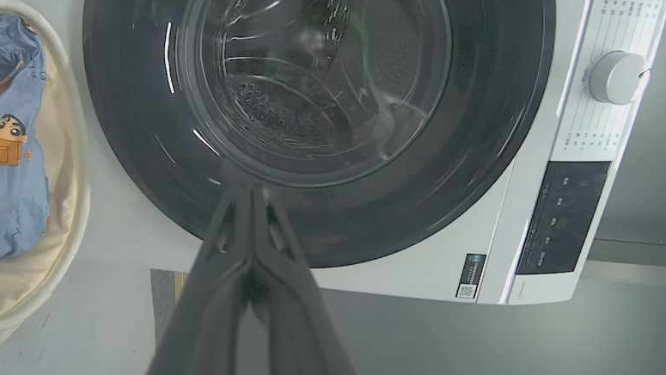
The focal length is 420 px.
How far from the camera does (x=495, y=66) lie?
499 millimetres

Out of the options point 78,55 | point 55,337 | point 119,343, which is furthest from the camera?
point 119,343

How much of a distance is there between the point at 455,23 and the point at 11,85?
0.490 m

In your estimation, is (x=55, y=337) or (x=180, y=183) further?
(x=55, y=337)

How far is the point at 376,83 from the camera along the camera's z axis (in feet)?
1.751

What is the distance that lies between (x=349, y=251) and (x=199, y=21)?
347mm

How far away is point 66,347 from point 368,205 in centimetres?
85.0

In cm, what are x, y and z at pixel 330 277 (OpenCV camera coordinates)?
(-0.4, 12.6, 59.5)

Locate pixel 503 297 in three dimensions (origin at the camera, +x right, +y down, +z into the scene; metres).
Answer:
(0.231, 0.151, 0.616)

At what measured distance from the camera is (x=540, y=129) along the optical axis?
543 mm

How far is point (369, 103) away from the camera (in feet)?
1.786

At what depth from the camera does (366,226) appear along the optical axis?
55.1cm

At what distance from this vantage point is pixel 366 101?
0.543 meters

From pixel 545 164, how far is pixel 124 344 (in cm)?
127.1

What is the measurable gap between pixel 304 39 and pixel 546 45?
0.870 ft

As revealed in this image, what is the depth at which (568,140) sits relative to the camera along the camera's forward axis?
553mm

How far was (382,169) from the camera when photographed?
55.8 centimetres

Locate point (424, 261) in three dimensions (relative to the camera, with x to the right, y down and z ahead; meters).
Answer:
(0.124, 0.102, 0.606)

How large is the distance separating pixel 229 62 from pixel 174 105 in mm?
90

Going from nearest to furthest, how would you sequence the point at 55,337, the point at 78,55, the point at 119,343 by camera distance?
the point at 78,55, the point at 55,337, the point at 119,343

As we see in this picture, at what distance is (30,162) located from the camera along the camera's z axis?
419mm

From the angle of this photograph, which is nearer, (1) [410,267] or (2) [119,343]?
(1) [410,267]
